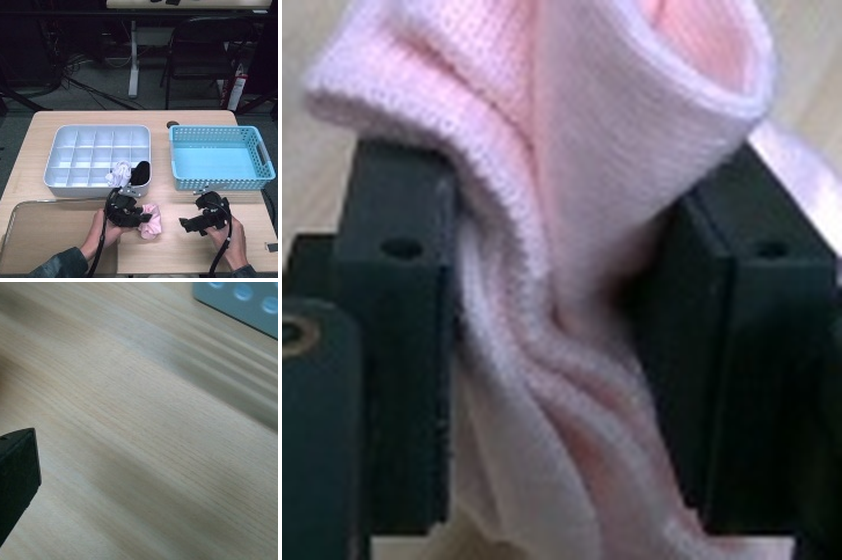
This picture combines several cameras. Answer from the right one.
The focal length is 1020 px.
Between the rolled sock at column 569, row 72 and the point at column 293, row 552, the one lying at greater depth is the rolled sock at column 569, row 72.
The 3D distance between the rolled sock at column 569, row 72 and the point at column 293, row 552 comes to 4.8cm.
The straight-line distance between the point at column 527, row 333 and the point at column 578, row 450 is 1.4cm.
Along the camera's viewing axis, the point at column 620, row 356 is 9.9cm out.
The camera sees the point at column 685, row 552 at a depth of 10.4cm.
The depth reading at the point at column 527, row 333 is 9.5cm.
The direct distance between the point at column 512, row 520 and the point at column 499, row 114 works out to 4.2cm.
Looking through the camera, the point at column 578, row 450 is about 10.1cm away.
